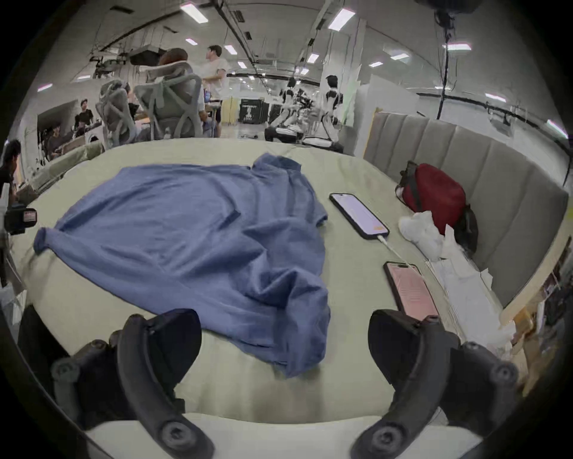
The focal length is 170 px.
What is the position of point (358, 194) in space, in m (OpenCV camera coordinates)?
(0.208, -0.100, 0.454)

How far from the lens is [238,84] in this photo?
5302 mm

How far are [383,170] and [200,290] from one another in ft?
3.073

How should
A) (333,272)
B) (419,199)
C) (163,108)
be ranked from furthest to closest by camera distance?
(163,108) → (419,199) → (333,272)

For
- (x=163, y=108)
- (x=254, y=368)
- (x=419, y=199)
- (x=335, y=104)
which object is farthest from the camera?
(x=335, y=104)

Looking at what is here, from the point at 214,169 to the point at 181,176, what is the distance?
3.62 inches

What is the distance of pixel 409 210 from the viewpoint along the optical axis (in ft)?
1.466

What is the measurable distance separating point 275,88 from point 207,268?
26.429 ft

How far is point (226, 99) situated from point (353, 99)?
5582 millimetres

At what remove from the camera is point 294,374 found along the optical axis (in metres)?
0.109

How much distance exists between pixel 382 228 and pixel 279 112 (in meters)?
3.907

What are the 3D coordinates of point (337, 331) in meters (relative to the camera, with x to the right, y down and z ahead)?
(0.055, 0.110, 0.158)

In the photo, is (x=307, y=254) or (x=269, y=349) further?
(x=307, y=254)

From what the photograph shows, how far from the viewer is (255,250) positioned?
0.657 feet

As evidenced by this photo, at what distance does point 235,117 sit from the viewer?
599.8 centimetres

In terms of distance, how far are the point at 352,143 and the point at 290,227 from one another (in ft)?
10.544

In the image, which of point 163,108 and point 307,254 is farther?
point 163,108

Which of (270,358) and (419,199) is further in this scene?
(419,199)

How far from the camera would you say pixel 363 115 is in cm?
224.0

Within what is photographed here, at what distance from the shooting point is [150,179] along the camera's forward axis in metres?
0.334

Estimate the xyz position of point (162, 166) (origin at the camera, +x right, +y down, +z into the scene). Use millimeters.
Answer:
(-380, -192, 407)

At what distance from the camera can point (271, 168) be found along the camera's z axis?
0.421 meters

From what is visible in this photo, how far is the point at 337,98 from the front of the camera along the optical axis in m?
2.061
